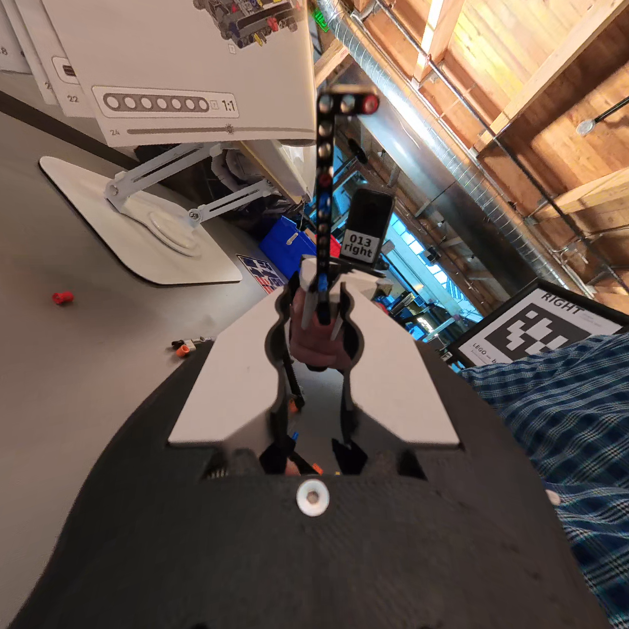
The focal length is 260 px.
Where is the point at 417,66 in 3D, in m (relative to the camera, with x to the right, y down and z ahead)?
(1.299, -3.142, 3.337)

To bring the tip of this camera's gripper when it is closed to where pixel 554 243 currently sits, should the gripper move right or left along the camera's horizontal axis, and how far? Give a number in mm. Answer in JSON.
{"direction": "right", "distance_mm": 3450}

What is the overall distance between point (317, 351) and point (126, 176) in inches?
10.47

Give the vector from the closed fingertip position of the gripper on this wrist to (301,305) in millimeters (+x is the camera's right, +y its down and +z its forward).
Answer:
(-13, 7, 104)

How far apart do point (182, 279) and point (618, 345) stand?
1.645ft

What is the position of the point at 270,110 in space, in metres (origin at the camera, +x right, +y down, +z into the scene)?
(-0.032, -0.150, 0.195)

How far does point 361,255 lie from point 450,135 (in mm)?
4311

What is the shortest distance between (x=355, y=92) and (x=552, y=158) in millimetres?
4592

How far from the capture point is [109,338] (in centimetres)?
18.5

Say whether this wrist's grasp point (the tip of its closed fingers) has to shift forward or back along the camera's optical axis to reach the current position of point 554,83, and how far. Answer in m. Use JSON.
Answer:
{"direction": "forward", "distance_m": 2.448}

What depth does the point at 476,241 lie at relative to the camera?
405.6 centimetres

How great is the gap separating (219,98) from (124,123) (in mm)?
61

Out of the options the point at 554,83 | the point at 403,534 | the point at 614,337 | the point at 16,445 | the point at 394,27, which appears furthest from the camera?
the point at 394,27

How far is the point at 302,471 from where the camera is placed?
0.240 m

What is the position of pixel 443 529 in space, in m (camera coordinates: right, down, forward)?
(0.022, 0.037, 0.045)

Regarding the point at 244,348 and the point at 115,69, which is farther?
the point at 115,69

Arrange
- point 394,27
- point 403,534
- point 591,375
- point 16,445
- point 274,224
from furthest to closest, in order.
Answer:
1. point 394,27
2. point 274,224
3. point 591,375
4. point 16,445
5. point 403,534

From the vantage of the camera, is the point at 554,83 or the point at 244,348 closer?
the point at 244,348

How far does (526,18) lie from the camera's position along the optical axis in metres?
2.436

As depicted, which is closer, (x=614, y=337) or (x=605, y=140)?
(x=614, y=337)

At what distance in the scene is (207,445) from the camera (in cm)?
6.2

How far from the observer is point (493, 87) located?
3.201m

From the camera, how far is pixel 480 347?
2.417 feet

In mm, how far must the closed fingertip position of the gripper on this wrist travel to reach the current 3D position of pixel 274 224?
650

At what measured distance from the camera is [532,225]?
3748 millimetres

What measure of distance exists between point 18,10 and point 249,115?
108 mm

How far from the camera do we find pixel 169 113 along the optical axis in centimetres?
15.2
